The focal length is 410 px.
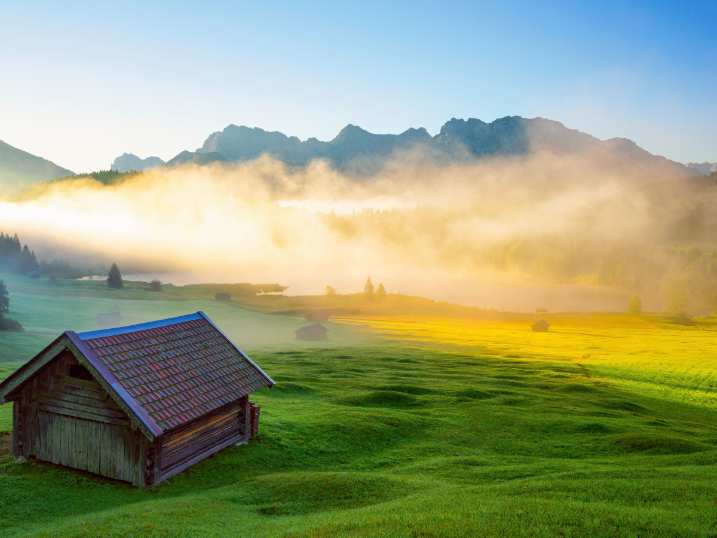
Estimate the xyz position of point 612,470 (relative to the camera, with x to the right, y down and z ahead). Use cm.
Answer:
(1136, 901, 1811)

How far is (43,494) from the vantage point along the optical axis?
15461 millimetres

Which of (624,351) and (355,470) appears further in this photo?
(624,351)

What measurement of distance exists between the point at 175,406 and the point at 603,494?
17242 mm

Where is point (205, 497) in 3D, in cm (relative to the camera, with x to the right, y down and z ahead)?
(-594, 886, 1570)

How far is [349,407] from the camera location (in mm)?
33031

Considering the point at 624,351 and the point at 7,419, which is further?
the point at 624,351

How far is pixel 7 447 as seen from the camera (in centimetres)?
1927

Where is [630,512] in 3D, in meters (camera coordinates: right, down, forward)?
(8.37, 7.50, 12.48)

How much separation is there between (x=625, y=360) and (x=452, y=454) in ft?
190

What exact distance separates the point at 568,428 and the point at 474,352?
4420cm

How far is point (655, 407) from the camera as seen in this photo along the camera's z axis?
133 ft

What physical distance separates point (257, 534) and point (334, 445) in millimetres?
12787

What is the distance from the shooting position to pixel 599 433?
95.7ft

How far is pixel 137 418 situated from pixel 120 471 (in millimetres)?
3165

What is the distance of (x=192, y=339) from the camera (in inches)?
867

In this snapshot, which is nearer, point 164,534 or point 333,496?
point 164,534

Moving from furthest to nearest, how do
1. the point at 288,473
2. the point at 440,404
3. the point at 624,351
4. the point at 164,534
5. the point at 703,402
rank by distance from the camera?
the point at 624,351
the point at 703,402
the point at 440,404
the point at 288,473
the point at 164,534

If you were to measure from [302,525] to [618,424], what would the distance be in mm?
29231

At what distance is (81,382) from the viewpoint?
683 inches

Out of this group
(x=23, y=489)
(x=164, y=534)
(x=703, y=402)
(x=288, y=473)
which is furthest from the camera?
(x=703, y=402)

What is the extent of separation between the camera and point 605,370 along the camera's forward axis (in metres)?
59.4

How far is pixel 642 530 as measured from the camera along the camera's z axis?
37.2ft
